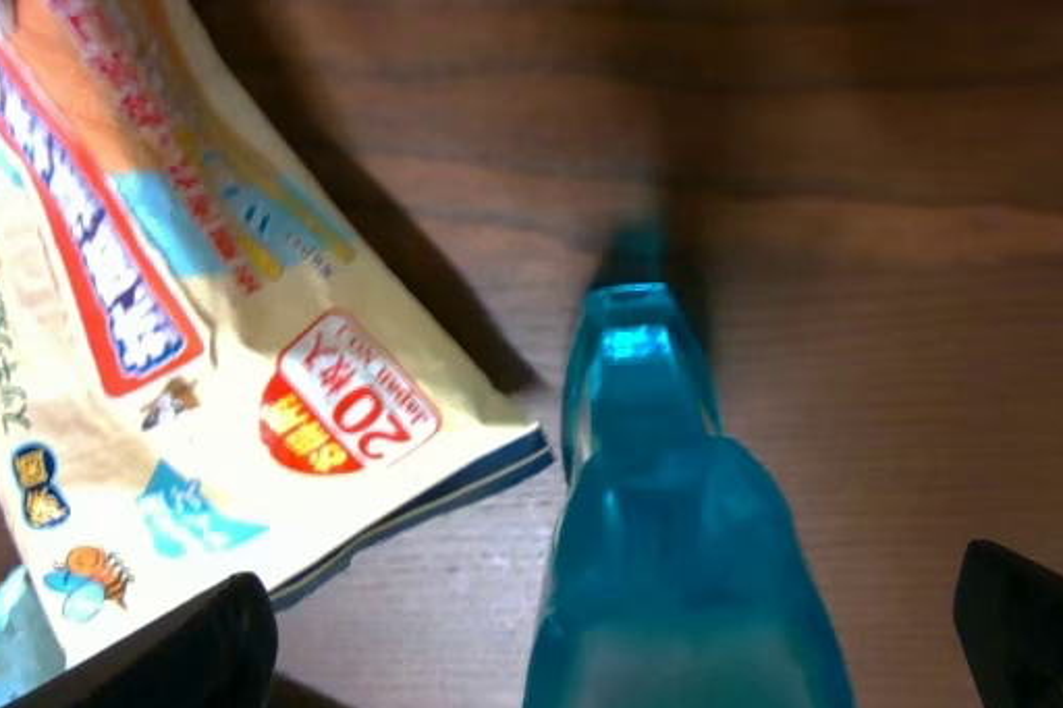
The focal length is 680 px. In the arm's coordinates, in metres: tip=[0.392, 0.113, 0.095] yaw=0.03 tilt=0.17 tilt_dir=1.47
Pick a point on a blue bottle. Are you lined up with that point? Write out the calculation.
Blue bottle: pixel (688, 655)
Going straight down, the gripper lands at: (589, 398)
Error right in the image ≈ 0.009 m
Error up in the image ≈ 0.017 m (as if seen from straight overhead; perspective puts the point's pixel below the landing spot)
Image right, in the arm's axes = (cos(yaw), sin(yaw)) = (cos(0.03), sin(0.03)) = (1.000, 0.030)
Image up, in the arm's axes = (-sin(yaw), cos(yaw)) = (-0.030, 1.000)
Move = error right · image right + error up · image up = 0.009 · (1.000, 0.030) + 0.017 · (-0.030, 1.000) = (0.008, 0.017) m
Target = tip + move = (0.392, 0.113) + (0.008, 0.017) = (0.400, 0.130) m
Distance to move = √(0.008² + 0.017²) = 0.019 m
Lined up (within 0.02 m)? 0.019 < 0.02, so yes
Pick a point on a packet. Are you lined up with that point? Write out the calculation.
Packet: pixel (231, 412)
Going straight down, the gripper lands at: (589, 398)
Error right in the image ≈ -0.075 m
Error up in the image ≈ 0.013 m (as if seen from straight overhead; perspective puts the point's pixel below the landing spot)
Image right, in the arm's axes = (cos(yaw), sin(yaw)) = (cos(0.03), sin(0.03)) = (1.000, 0.030)
Image up, in the arm's axes = (-sin(yaw), cos(yaw)) = (-0.030, 1.000)
Move = error right · image right + error up · image up = -0.075 · (1.000, 0.030) + 0.013 · (-0.030, 1.000) = (-0.075, 0.011) m
Target = tip + move = (0.392, 0.113) + (-0.075, 0.011) = (0.317, 0.124) m
Distance to move = √((-0.075)² + 0.011²) = 0.076 m
Lined up (within 0.02 m)? 0.076 ≥ 0.02, so no
